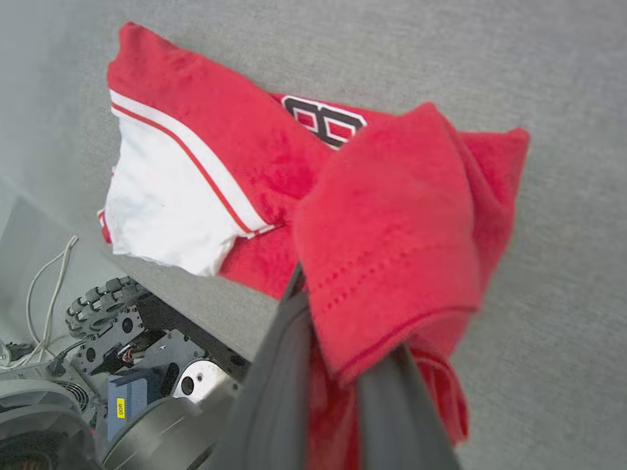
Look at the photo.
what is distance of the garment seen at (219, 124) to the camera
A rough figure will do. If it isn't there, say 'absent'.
The range from the camera to the garment seen at (219, 124) is 22 cm.

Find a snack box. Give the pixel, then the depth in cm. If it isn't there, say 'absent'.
absent

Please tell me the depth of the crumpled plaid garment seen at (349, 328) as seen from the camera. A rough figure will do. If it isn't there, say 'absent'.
absent

